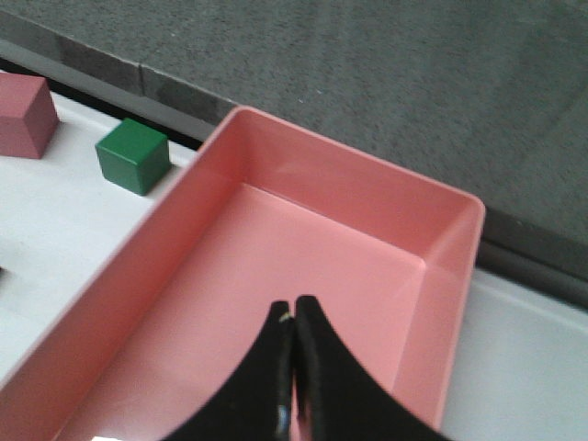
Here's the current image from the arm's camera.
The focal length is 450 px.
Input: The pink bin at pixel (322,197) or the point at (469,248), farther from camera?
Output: pink bin at pixel (322,197)
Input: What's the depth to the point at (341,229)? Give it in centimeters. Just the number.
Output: 45.6
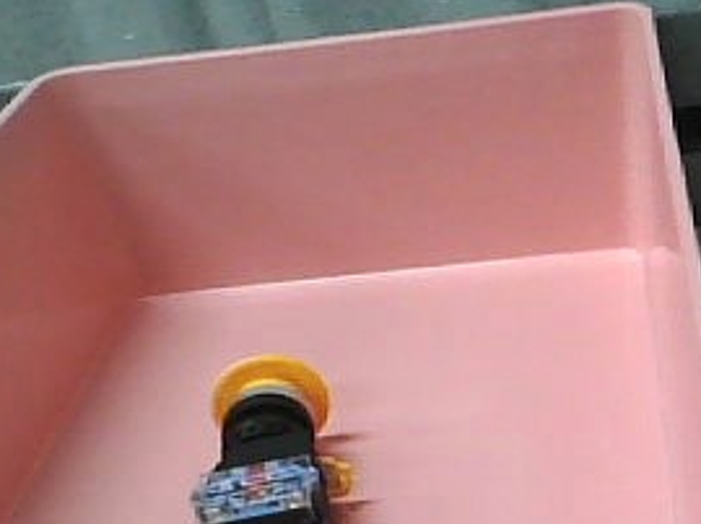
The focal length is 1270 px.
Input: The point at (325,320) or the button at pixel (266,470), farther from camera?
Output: point at (325,320)
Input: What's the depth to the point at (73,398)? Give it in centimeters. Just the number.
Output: 47.7
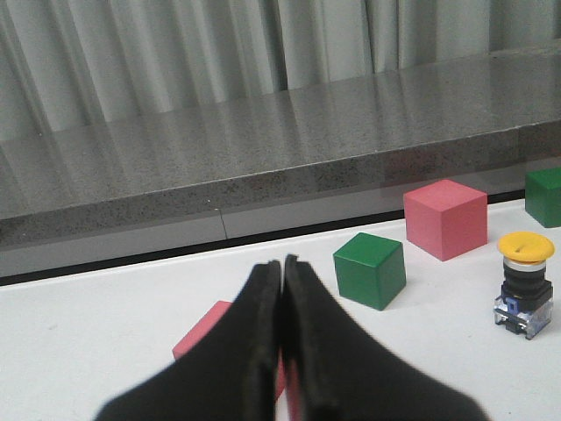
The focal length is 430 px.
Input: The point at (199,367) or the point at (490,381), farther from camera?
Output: point at (490,381)
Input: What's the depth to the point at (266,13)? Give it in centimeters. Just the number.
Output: 103.3
